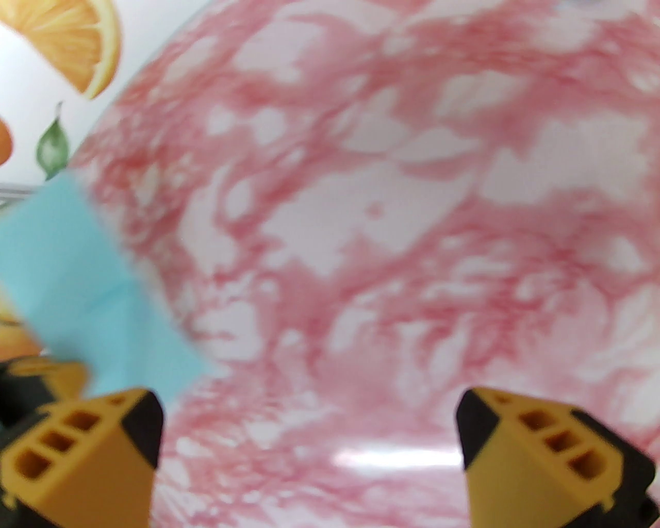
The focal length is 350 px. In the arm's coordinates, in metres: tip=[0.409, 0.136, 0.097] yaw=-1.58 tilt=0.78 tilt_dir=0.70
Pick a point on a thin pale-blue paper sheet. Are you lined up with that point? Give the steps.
Thin pale-blue paper sheet: at (65, 276)
Going straight down, the gripper lands at: (416, 357)
Offset right in the picture ≈ -0.194 m
Offset up in the picture ≈ 0.043 m
Picture right, in the arm's axes = (cos(yaw), sin(yaw)) = (cos(-1.58), sin(-1.58)) = (-0.009, -1.000)
Picture up, in the arm's axes = (-sin(yaw), cos(yaw)) = (1.000, -0.009)
Move = offset right × picture right + offset up × picture up = -0.194 × (-0.009, -1.000) + 0.043 × (1.000, -0.009) = (0.045, 0.194) m
Goal = tip + move = (0.409, 0.136) + (0.045, 0.194) = (0.454, 0.330) m
Length of the move = √(0.045² + 0.194²) = 0.199 m
Lined up (within 0.02 m)? 0.199 ≥ 0.02, so no
